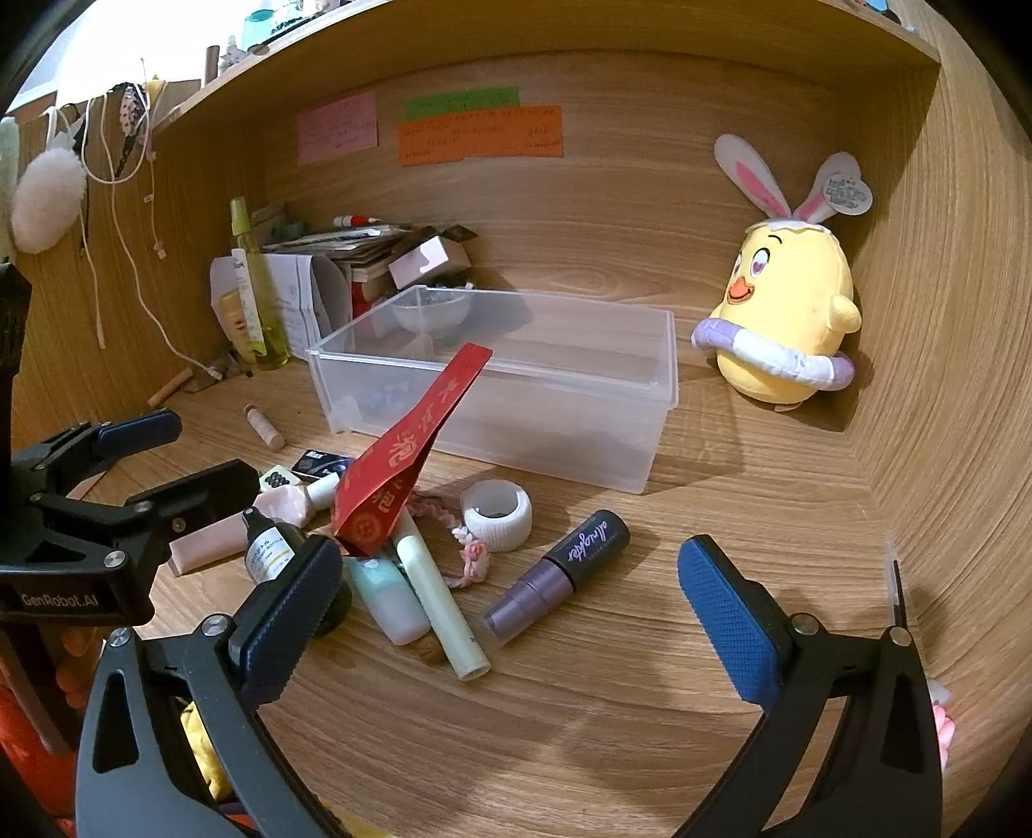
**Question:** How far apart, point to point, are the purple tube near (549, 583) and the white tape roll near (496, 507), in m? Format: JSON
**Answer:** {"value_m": 0.06}

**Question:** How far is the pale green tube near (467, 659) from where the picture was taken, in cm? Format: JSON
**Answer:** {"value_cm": 15}

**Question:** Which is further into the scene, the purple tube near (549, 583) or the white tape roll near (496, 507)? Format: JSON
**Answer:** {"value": "white tape roll"}

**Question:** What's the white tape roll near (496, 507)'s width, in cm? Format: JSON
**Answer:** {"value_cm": 4}

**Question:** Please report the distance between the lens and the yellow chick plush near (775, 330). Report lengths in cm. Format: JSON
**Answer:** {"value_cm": 26}

